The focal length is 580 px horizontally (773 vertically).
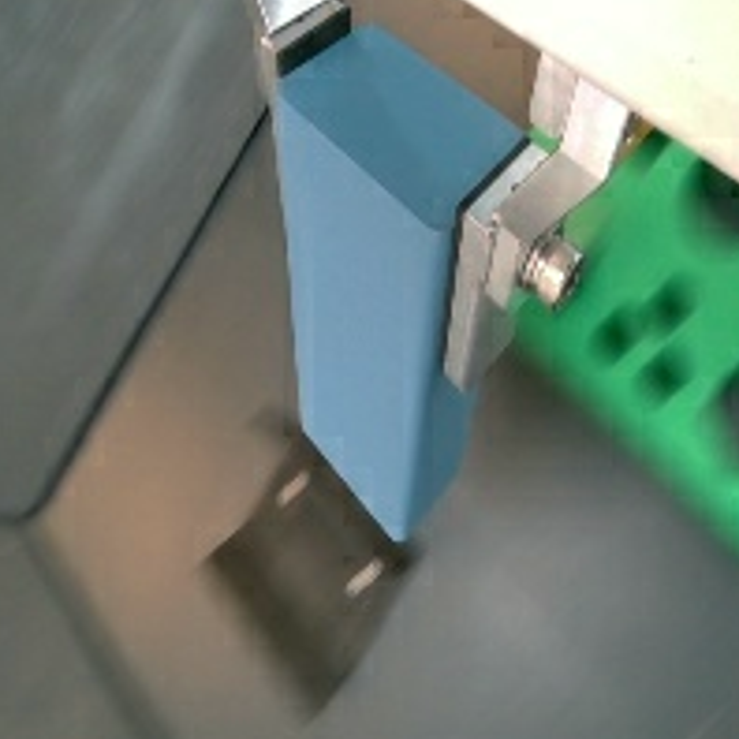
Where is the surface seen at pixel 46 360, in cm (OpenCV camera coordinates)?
(-28.0, -0.6, 50.0)

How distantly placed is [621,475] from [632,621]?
70mm

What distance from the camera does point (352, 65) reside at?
133 millimetres

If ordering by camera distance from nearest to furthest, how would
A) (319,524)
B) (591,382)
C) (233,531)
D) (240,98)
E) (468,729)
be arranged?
1. (591,382)
2. (468,729)
3. (319,524)
4. (233,531)
5. (240,98)

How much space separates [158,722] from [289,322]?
26.6cm

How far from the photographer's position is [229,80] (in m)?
0.494

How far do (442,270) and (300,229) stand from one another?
4.4 cm

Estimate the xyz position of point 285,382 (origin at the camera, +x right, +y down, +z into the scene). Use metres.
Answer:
(-0.068, 0.008, 0.473)

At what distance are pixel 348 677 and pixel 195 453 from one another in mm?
187

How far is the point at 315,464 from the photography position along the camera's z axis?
1.399 ft

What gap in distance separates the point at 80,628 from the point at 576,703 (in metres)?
0.400

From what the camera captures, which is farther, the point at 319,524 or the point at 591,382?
the point at 319,524

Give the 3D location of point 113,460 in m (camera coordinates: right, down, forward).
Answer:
(-0.227, 0.061, 0.513)

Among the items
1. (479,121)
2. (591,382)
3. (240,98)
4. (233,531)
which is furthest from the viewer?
(240,98)

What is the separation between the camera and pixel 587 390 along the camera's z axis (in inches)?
14.22

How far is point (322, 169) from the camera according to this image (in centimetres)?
12.7

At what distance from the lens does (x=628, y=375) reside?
0.349 metres

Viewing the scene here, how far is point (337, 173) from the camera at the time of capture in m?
0.125

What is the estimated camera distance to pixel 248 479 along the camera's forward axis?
471mm

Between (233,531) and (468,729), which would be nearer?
(468,729)

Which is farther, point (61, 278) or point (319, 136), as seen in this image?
point (61, 278)

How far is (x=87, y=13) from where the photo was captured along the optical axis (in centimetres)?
45.5

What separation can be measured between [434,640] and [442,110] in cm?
34.1
